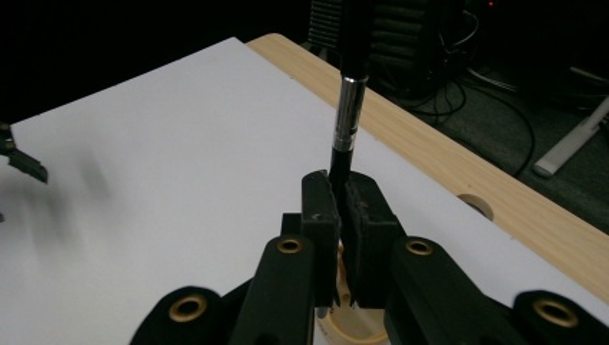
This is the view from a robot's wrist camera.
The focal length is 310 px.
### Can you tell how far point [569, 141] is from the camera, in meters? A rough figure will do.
~1.35 meters

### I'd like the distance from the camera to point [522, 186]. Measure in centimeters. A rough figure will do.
~40 centimeters

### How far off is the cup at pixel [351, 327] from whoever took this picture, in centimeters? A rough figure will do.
~28 centimeters

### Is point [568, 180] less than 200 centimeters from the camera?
yep

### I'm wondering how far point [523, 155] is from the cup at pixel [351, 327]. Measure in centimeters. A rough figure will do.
~144 centimeters

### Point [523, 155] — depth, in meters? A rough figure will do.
~1.36 meters

